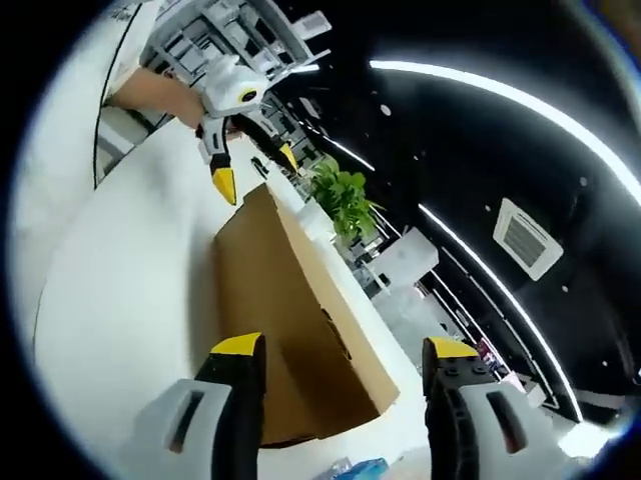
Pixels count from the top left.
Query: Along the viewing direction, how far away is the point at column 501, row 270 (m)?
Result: About 2.870m
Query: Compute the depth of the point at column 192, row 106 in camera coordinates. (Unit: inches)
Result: About 7.5in
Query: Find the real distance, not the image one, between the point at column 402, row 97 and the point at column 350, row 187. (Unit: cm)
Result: About 257.1cm
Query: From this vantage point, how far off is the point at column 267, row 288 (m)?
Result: About 0.169m
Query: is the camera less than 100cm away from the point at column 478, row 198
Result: No
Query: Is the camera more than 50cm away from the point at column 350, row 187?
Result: Yes
